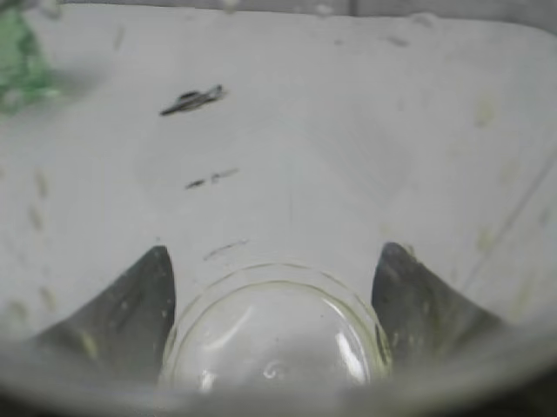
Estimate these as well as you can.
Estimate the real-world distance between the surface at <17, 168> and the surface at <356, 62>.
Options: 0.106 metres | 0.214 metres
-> 0.214 metres
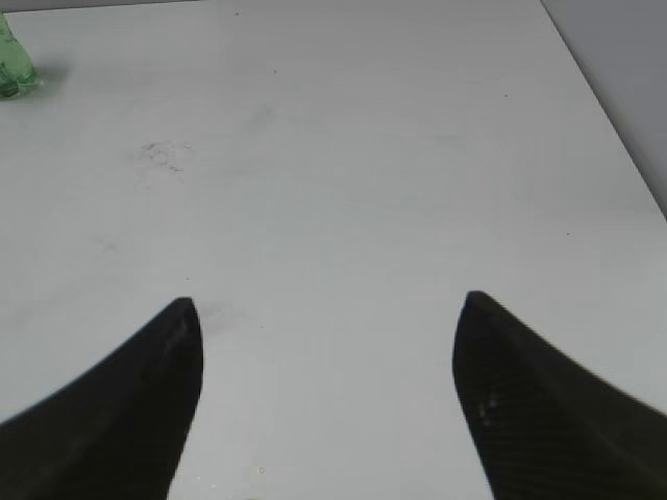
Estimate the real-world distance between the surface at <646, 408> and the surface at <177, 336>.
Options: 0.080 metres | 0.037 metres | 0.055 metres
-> 0.080 metres
